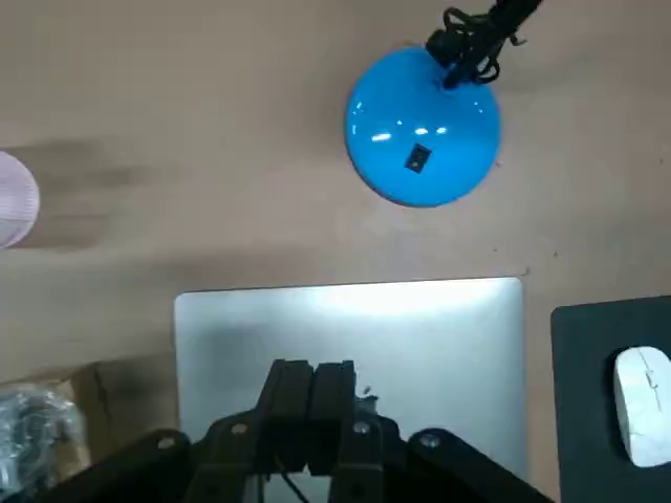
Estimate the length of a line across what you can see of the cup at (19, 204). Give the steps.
Actual span ≈ 6.3 cm
Edges: (19, 160), (19, 241)
Span in the image = 241 − 160 = 81 px
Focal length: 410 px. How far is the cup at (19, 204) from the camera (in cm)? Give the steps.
Distance = focal length × actual span / span in the image = 410 × 6.3 / 81 = 31.9 cm
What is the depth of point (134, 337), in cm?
33.6
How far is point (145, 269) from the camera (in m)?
0.336
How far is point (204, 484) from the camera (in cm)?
7.9
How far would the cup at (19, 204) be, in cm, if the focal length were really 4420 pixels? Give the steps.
Distance = focal length × actual span / span in the image = 4420 × 6.3 / 81 = 343.8 cm
